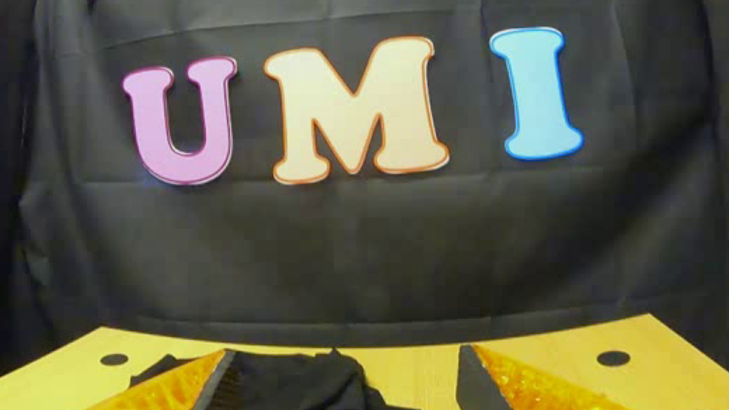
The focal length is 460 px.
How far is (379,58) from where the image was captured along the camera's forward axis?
35.24 inches

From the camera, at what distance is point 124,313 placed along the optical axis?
972mm

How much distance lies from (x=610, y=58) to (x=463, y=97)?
34.0 centimetres

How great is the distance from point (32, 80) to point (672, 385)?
1.500 metres

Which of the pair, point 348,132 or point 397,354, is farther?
point 348,132

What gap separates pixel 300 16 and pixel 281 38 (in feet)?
0.232

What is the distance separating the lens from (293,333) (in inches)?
37.11

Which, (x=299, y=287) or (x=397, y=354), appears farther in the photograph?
(x=299, y=287)

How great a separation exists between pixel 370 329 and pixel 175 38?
841 millimetres

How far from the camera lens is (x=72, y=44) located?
926 millimetres

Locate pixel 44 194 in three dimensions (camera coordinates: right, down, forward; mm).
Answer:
(-801, -21, 959)

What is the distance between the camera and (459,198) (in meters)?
0.889

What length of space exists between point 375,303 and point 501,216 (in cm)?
32.1

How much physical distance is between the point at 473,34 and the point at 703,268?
78.6 centimetres

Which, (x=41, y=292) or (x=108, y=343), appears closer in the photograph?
(x=108, y=343)

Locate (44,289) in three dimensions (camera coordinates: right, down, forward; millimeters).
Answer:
(-828, 265, 975)

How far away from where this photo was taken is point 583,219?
868 mm

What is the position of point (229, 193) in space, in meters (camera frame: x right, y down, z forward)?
(-0.280, -0.028, 0.933)

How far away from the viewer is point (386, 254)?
3.005ft

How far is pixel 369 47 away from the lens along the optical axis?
89.8cm

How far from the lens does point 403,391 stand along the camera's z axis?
59.1cm
